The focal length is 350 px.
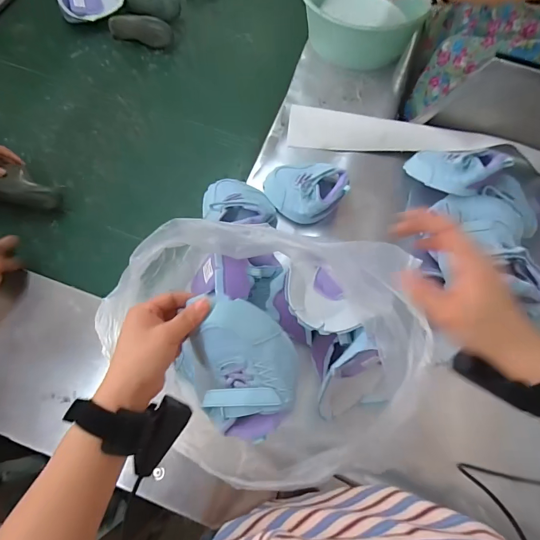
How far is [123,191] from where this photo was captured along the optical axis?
0.747m

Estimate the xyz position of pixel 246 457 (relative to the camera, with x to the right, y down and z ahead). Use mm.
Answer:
(-29, 232, 440)

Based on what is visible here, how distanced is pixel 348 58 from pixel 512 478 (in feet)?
3.097

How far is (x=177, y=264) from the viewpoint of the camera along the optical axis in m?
0.545

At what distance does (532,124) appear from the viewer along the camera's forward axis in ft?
2.172

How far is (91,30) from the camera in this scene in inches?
34.54

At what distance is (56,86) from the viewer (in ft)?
2.688

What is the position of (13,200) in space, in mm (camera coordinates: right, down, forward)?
(-479, -130, 661)

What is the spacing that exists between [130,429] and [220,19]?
990mm

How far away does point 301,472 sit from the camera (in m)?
0.422

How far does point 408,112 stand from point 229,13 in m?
0.527

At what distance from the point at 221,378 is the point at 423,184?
0.522 metres

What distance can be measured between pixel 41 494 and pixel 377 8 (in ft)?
3.744

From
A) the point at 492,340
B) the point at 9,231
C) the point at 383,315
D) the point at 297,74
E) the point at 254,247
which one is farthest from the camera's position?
the point at 297,74

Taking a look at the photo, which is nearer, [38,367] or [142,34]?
[38,367]

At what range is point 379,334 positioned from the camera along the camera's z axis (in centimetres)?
43.5

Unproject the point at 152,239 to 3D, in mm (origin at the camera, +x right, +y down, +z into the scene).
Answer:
(-153, -39, 461)

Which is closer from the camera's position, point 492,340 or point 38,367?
point 492,340

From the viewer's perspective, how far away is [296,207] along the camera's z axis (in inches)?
26.12

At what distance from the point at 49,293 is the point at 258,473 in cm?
46.3

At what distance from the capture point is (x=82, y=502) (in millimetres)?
276

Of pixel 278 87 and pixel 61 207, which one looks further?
pixel 278 87

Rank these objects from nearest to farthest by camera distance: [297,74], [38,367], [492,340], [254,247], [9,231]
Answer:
[492,340] → [254,247] → [38,367] → [9,231] → [297,74]
